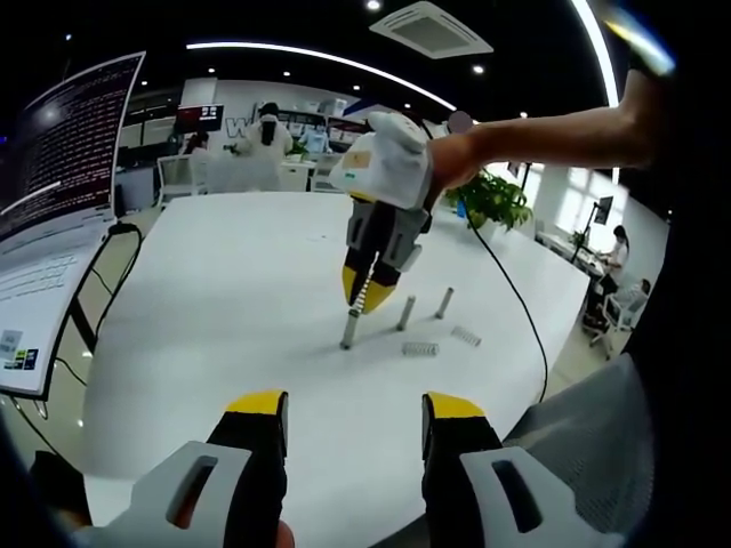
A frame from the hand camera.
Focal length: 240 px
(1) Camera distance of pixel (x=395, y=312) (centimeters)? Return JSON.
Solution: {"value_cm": 40.0}
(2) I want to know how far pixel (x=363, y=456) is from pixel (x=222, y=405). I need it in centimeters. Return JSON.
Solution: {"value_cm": 15.0}
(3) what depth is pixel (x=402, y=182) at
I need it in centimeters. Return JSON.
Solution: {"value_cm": 17.3}
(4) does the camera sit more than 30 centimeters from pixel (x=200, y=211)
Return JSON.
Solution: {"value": true}
